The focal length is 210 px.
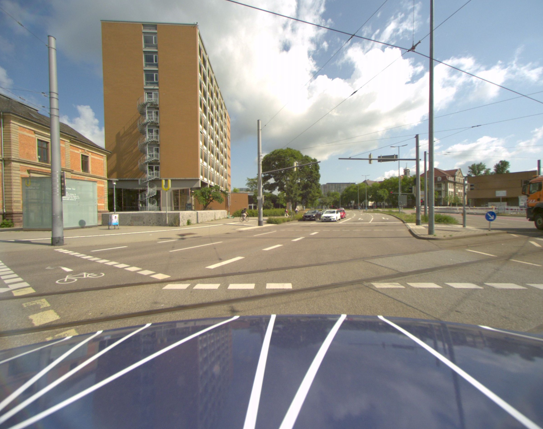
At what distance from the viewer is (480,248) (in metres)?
7.63

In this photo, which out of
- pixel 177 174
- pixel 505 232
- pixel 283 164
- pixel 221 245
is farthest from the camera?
pixel 283 164

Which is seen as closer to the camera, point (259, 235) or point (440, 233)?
point (440, 233)

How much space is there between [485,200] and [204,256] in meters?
61.4

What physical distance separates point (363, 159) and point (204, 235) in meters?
14.4

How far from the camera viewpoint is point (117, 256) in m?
8.16

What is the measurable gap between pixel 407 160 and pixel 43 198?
2877 centimetres

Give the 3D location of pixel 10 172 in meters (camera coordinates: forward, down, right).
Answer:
(20.13, -3.97, -24.97)

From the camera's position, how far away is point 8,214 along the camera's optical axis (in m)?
20.2

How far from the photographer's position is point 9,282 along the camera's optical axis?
5257 mm

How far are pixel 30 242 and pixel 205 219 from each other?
14334 mm

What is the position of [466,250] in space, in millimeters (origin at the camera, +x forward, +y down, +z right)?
(7510, 1304, 7119)

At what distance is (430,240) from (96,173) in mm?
40130

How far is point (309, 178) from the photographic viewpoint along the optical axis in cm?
5881

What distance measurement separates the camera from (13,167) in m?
20.1

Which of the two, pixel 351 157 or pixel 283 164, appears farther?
pixel 283 164

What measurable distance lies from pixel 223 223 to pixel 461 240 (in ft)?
66.1

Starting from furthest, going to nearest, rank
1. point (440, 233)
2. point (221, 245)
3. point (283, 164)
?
point (283, 164), point (440, 233), point (221, 245)

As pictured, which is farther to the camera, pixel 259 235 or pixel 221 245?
pixel 259 235

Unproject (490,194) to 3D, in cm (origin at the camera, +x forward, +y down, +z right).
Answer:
(4137, -405, 4426)

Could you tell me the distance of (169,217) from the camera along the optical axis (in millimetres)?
19690

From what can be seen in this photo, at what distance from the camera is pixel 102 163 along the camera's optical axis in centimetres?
3210

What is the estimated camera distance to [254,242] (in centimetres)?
1134
